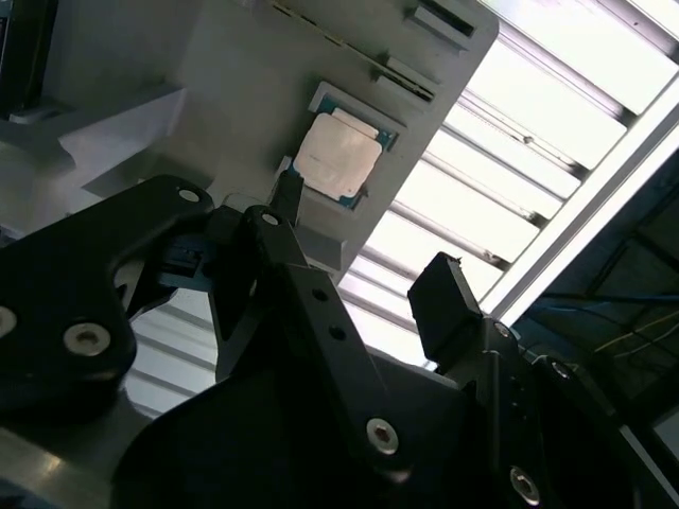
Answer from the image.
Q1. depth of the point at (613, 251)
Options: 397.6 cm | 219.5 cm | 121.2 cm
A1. 121.2 cm

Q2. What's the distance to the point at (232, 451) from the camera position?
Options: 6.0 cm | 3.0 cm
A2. 6.0 cm

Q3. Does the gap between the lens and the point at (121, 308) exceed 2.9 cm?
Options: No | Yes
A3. Yes

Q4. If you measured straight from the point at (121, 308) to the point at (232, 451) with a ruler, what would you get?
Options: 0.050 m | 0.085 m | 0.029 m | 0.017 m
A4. 0.029 m

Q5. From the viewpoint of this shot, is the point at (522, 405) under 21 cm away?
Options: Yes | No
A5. Yes

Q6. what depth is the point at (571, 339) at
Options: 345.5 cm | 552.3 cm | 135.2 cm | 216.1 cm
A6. 135.2 cm

